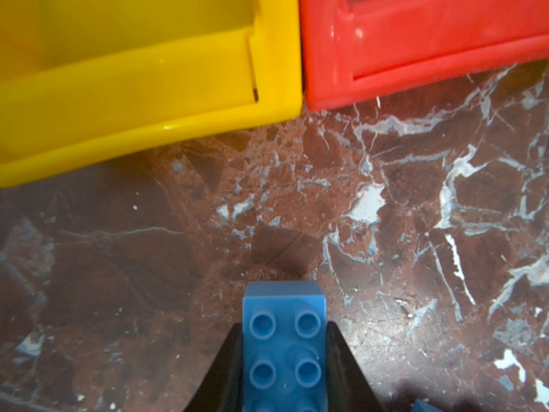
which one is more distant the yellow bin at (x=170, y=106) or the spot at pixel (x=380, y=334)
The spot at pixel (x=380, y=334)
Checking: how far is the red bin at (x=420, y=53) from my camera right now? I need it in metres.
0.077 meters
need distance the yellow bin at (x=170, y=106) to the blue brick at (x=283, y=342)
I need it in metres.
0.086 meters
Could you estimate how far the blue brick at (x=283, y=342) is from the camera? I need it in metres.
0.085 meters
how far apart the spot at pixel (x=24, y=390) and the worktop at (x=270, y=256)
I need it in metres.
0.130 meters
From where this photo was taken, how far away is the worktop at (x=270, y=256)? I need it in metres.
0.113 meters
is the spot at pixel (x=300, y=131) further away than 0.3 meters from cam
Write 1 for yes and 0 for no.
0
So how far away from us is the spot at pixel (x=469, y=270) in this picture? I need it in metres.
0.111 meters
